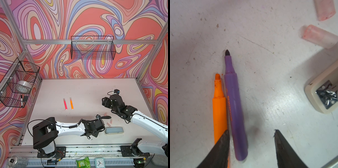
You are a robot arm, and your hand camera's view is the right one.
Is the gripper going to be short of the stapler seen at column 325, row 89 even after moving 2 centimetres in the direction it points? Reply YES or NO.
YES
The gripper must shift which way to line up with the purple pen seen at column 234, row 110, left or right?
From what I can see, left.
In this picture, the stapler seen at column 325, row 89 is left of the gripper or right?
Right, that's it.
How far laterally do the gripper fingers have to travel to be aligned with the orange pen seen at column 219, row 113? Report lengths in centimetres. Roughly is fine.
Roughly 4 centimetres left.
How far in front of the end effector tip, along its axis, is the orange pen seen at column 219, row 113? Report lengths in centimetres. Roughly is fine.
2 centimetres forward.
